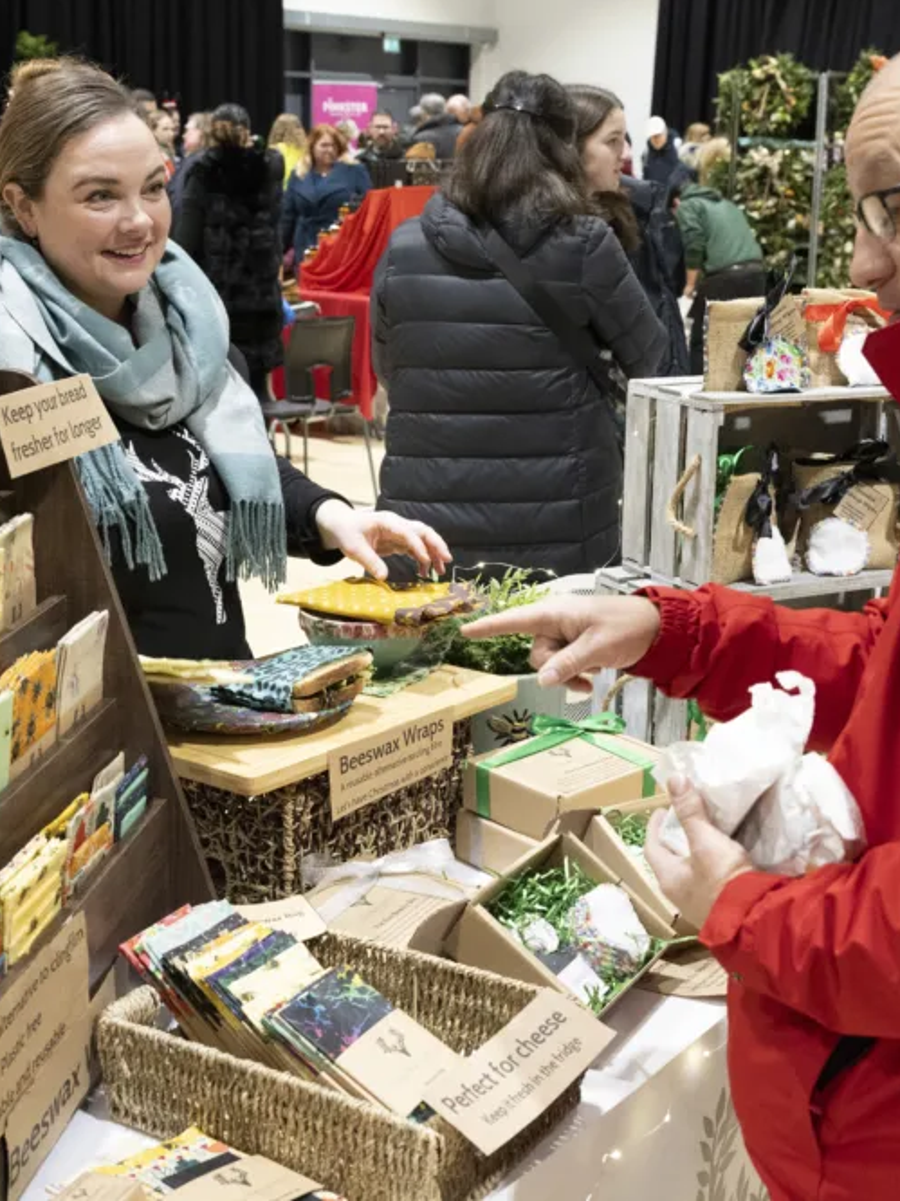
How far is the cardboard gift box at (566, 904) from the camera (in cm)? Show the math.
Edge pixels: (493, 878), (620, 997)
True span ≈ 19.2 cm
Span in pixels = √((620 - 493)² + (997 - 878)²) = 174 px
Focal length ≈ 1580 px
Depth = focal length · true span / span in pixels = 1580 · 19.2 / 174 = 174.3 cm
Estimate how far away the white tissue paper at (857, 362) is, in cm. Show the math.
Edge pixels: (849, 327), (862, 386)
True span ≈ 13.7 cm
Span in pixels = √((862 - 849)² + (386 - 327)²) = 60 px
Depth = focal length · true span / span in pixels = 1580 · 13.7 / 60 = 360.8 cm
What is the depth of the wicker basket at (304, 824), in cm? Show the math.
Edge pixels: (198, 843), (462, 789)
True span ≈ 30.8 cm
Span in pixels = √((462 - 198)² + (843 - 789)²) = 269 px
Depth = focal length · true span / span in pixels = 1580 · 30.8 / 269 = 180.9 cm
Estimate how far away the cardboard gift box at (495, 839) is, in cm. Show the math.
Edge pixels: (458, 814), (537, 847)
True span ≈ 11.4 cm
Span in pixels = √((537 - 458)² + (847 - 814)²) = 86 px
Depth = focal length · true span / span in pixels = 1580 · 11.4 / 86 = 209.4 cm
